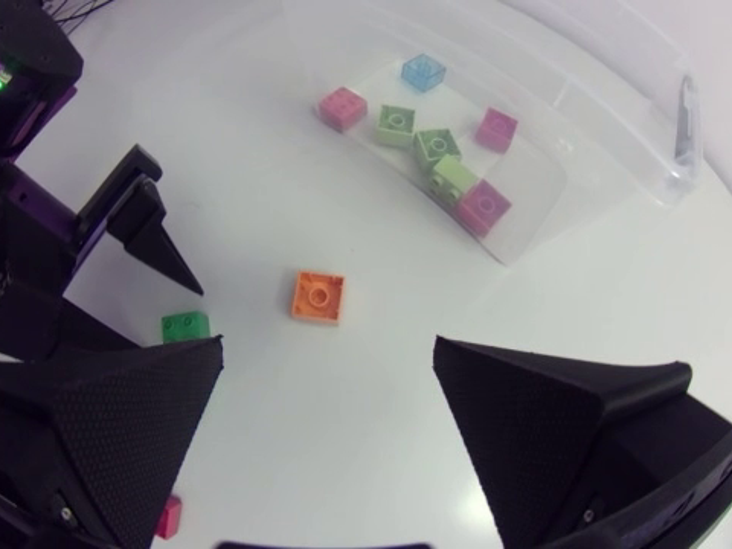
Question: Find the true width of the orange brick near column 317, row 302.
Answer: 3cm

Question: Between the green brick near column 185, row 327 and the pink brick near column 343, row 105, which is further from where the shot was taken?
Answer: the pink brick

Question: what is distance of the orange brick near column 317, row 302 to the camera
Answer: 23cm

